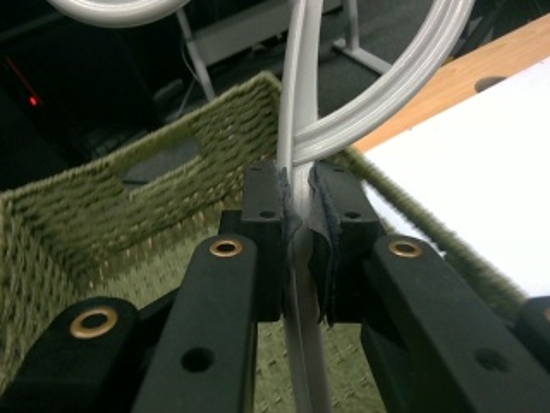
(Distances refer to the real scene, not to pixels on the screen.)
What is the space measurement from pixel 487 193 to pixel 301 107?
0.32 m

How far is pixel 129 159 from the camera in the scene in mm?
343

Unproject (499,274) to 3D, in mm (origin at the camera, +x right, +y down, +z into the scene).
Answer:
(106, 32, 177)

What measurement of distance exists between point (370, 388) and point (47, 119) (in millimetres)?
1659

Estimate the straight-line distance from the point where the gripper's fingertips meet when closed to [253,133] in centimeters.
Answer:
29.2

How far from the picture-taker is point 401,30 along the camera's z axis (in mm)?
1921

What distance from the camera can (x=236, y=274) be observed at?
0.226 feet

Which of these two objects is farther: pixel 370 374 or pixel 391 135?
pixel 391 135

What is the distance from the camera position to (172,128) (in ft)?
1.14

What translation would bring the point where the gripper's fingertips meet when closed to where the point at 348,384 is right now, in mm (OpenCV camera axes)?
(48, 131, 156)

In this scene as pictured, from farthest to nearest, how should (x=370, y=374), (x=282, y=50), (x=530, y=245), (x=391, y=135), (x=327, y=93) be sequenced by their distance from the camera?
(x=282, y=50) > (x=327, y=93) > (x=391, y=135) > (x=530, y=245) > (x=370, y=374)

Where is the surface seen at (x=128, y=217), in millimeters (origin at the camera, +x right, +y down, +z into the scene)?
(-149, 11, 377)

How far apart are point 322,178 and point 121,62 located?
159.0cm

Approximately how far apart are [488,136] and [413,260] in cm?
39.8

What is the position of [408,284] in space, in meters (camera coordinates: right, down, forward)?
(0.024, 0.014, 0.067)

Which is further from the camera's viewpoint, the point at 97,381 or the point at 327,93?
the point at 327,93

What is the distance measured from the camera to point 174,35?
1.50 meters

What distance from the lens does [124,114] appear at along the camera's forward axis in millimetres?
1608

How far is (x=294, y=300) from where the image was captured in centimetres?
9.4

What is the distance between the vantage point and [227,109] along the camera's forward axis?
0.36 m

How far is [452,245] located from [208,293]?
0.17 m

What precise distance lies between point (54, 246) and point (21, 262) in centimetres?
6.2

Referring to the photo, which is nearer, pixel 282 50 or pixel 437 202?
pixel 437 202

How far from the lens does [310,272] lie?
9.5 centimetres

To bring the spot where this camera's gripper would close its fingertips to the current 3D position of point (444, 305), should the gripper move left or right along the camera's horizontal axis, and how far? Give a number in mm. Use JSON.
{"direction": "right", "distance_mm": 25}

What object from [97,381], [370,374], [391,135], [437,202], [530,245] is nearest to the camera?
[97,381]

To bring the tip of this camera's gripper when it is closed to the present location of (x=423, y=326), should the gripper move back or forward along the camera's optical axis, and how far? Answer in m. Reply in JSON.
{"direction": "back", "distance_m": 0.051}
